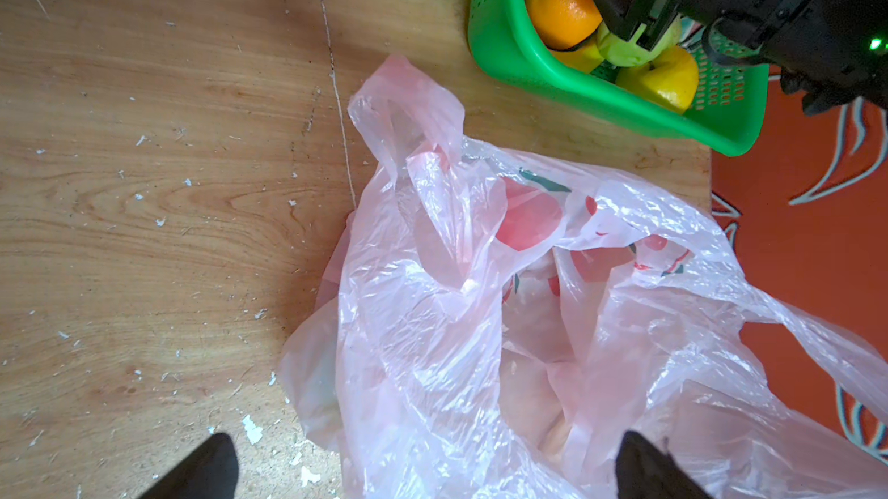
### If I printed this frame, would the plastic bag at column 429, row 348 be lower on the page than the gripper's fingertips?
no

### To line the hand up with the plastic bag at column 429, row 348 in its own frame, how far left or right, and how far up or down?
right 0.6 cm, down 4.9 cm

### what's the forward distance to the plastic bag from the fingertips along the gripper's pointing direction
approximately 9.0 cm

